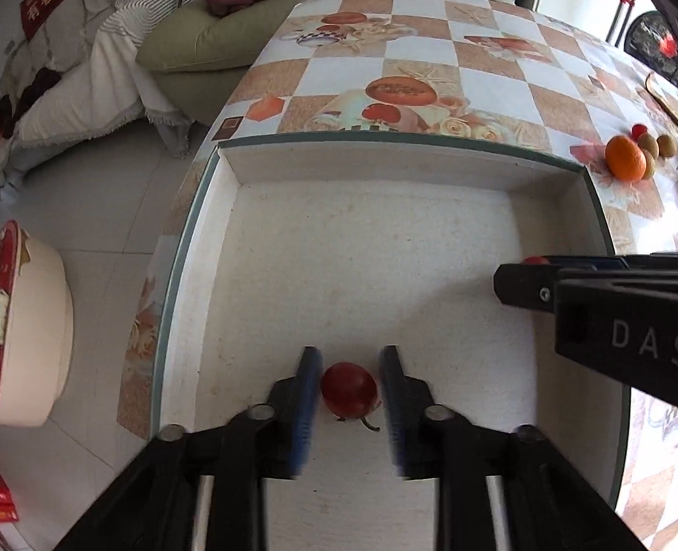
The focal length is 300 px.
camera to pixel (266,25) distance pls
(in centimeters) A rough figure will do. 49 centimeters from the camera.
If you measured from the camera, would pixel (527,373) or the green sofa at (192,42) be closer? That's pixel (527,373).
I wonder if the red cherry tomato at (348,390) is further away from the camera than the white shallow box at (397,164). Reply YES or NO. NO
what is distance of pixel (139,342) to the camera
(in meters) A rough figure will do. Looks like 0.15 meters.
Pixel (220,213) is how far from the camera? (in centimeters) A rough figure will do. The depth is 15 centimeters.
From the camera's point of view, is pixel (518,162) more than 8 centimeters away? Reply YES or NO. YES
